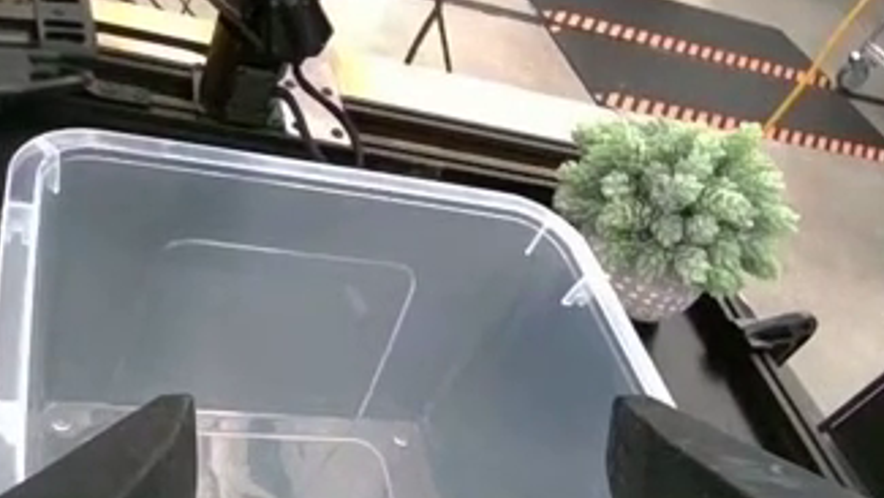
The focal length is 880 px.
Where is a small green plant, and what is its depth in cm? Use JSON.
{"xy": [670, 189], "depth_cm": 55.2}
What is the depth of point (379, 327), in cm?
42.9
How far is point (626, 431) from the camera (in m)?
0.100
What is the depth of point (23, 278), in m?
0.284
